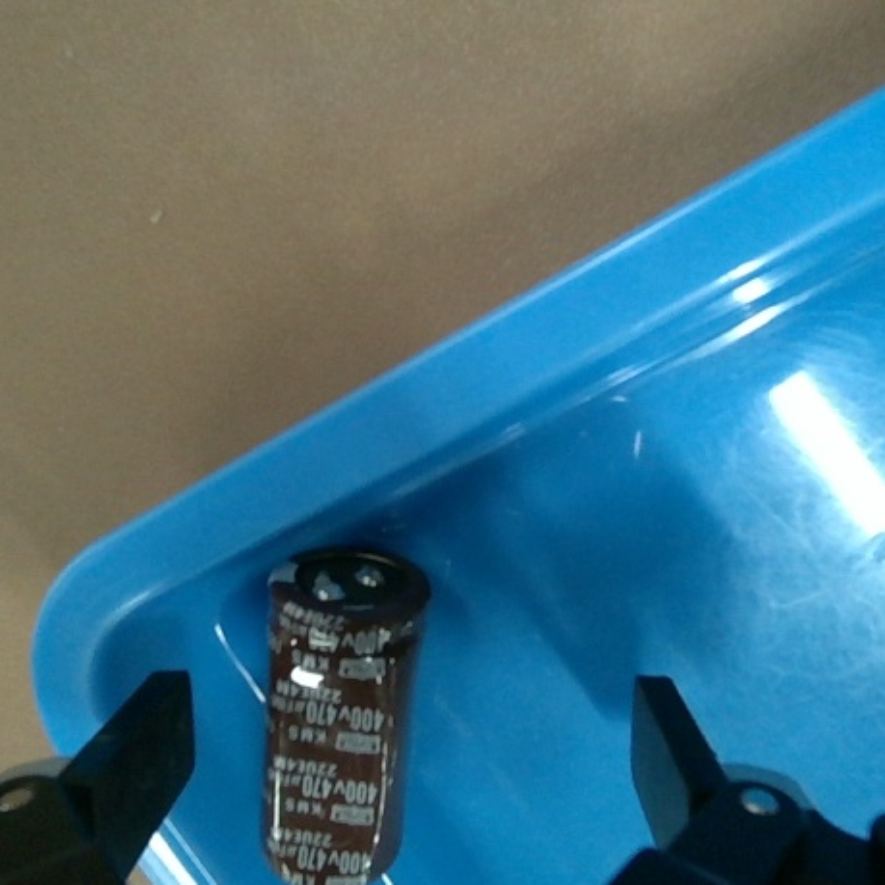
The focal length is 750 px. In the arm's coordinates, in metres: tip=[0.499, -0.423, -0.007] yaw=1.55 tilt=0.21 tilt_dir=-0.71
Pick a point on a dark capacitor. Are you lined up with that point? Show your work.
Dark capacitor: pixel (342, 712)
Where the gripper would land: (412, 717)
Offset right in the picture ≈ -0.005 m
Offset up in the picture ≈ 0.023 m
Picture right, in the arm's axes = (cos(yaw), sin(yaw)) = (cos(1.55), sin(1.55)) = (0.021, 1.000)
Picture up, in the arm's axes = (-sin(yaw), cos(yaw)) = (-1.000, 0.021)
Move = offset right * picture right + offset up * picture up = -0.005 * (0.021, 1.000) + 0.023 * (-1.000, 0.021) = (-0.023, -0.005) m
New position = tip + move = (0.499, -0.423) + (-0.023, -0.005) = (0.476, -0.428) m
Distance to move = sqrt((-0.023)^2 + (-0.005)^2) = 0.024 m
Lined up (within 0.02 m)? 0.024 >= 0.02, so no
